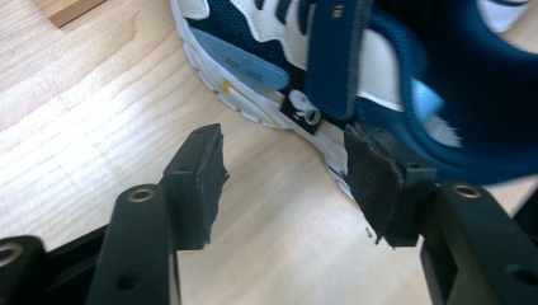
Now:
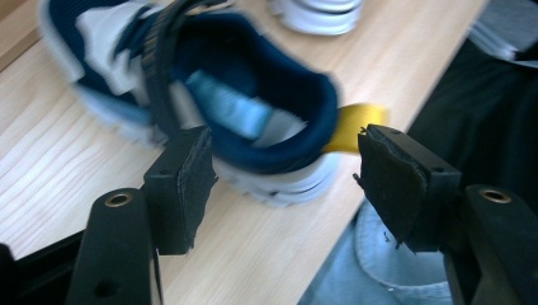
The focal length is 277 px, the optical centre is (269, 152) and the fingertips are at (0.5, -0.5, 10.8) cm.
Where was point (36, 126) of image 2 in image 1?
[132, 68]
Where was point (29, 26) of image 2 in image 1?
out of view
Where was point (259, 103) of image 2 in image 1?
[430, 89]
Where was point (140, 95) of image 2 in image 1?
[293, 47]
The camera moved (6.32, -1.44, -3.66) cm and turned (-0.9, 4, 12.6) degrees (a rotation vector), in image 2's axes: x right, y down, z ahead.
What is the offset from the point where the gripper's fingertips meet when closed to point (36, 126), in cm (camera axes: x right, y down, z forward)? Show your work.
In image 1: (132, 68)
Lens distortion: small
With the camera's turn undone = (132, 68) rotated by (0.9, -4, -12.6) degrees = (90, 95)
Shift in x = 90 - 36 = 54 px
Pixels from centre = 90 - 269 = -179 px
Depth = (focal length · move right - pixels from centre · move ahead) / shift = (277 · 6.32 - (-179) · (-3.66)) / 54 = (1750.64 - 655.14) / 54 = 1095.5 / 54 = 20.3 cm
Right of the camera ≈ -17.3 cm
Down from the camera ≈ -2.0 cm
Offset = (right, down, depth) - fingertips = (-17.3, -2.0, 20.3) - (0.5, -0.5, 10.8) = (-17.8, -1.5, 9.5) cm
Is that point where the fingertips would close? no
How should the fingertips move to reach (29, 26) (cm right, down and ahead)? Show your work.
In image 1: out of view, so can't triangulate
Depth ≈ 20.3 cm
Right of the camera ≈ -17.7 cm
Down from the camera ≈ -9.4 cm
Offset = (right, down, depth) - fingertips = (-17.7, -9.4, 20.3) - (0.5, -0.5, 10.8) = (-18.2, -8.9, 9.5) cm
Is that point where the fingertips would close? no
